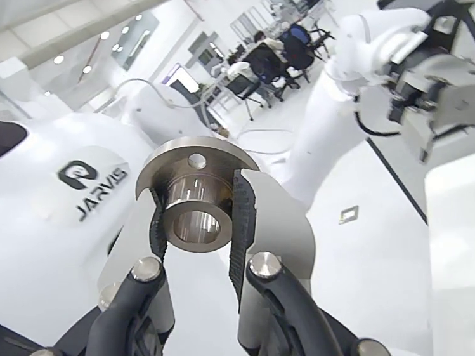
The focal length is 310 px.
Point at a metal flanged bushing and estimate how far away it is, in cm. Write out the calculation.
Location: (191, 173)
Opposite edges: (171, 242), (212, 137)
Size in pixels = √((212 − 171)² + (242 − 137)²) = 113 px
Real size ≈ 4.7 cm
Distance from the camera = focal length × real size / size in pixels = 310 × 4.7 / 113 = 12.9 cm
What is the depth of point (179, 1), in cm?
576.8
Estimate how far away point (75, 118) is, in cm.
35.9
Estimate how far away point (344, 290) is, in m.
1.495
